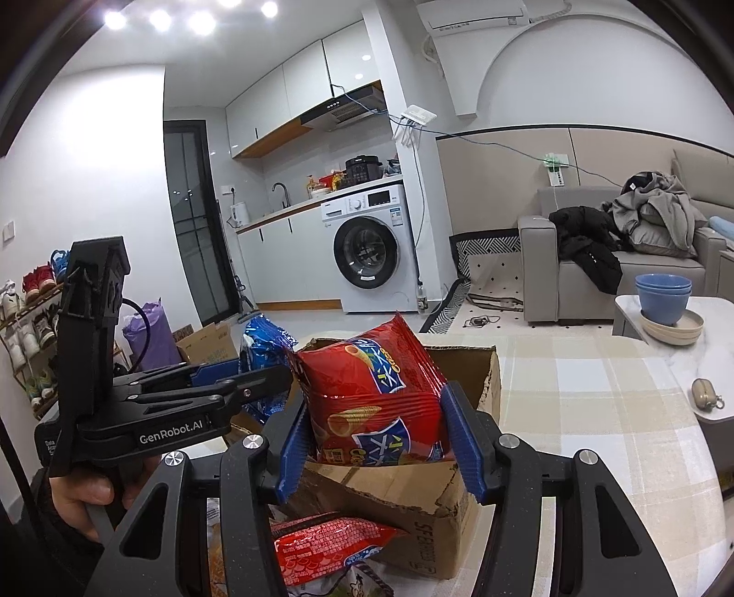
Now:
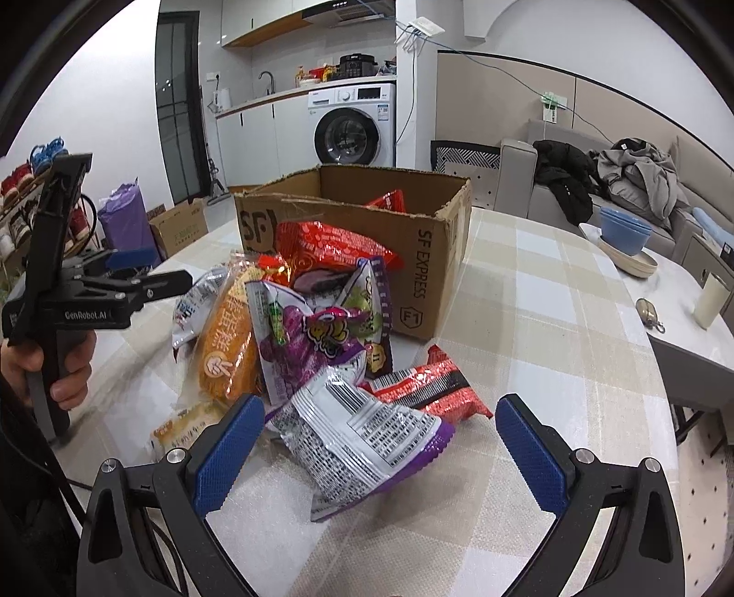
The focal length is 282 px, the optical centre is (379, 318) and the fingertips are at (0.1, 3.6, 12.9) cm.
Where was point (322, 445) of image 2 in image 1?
out of view
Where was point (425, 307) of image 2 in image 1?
[437, 565]
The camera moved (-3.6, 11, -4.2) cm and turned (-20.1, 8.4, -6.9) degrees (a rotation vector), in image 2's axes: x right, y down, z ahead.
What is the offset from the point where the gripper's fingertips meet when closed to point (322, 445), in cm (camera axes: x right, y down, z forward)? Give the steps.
Same point in image 1: out of view, so can't triangulate
Estimated depth ≈ 12.1 cm
Right of the camera ≈ -2.7 cm
Down from the camera ≈ 6.0 cm
From the fingertips = (right, down, depth) - fingertips = (-2.7, 6.0, 12.1) - (0.1, 3.6, 12.9) = (-2.8, 2.4, -0.8) cm
Between the fingers? no
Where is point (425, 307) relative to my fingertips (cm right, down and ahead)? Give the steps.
Same point in image 1: (437, 565)
Lens distortion: too large to triangulate
Estimated depth ≈ 21.0 cm
Right of the camera = (x - centre x) × depth / focal length = (425 - 379) × 21.0 / 282 = 3.4 cm
Down from the camera = (y - centre y) × depth / focal length = (307 - 318) × 21.0 / 282 = -0.8 cm
From the fingertips = (right, down, depth) - fingertips = (3.4, -0.8, 21.0) - (0.1, 3.6, 12.9) = (3.3, -4.4, 8.1) cm
Between the fingers? no
